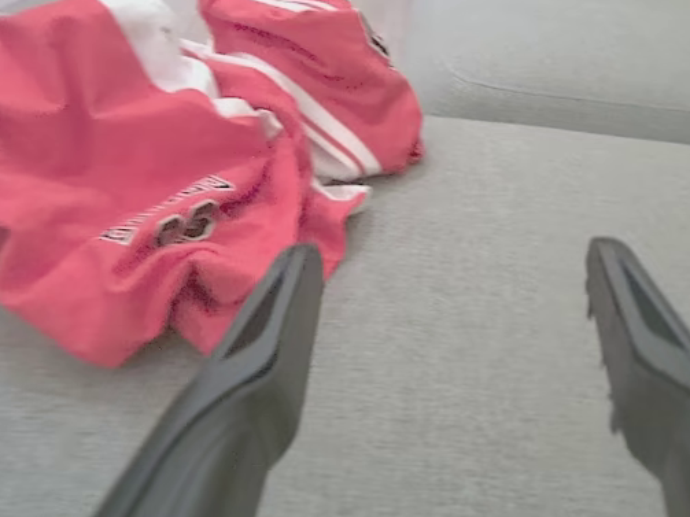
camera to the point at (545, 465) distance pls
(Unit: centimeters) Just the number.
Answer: 23.0
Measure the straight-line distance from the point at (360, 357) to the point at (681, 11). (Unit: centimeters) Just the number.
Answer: 70.7
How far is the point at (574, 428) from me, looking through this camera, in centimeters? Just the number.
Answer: 24.0
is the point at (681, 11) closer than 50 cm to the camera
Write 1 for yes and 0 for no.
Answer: 0
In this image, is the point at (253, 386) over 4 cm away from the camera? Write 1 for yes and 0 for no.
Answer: 1
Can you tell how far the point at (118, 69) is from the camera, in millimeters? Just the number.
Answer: 316
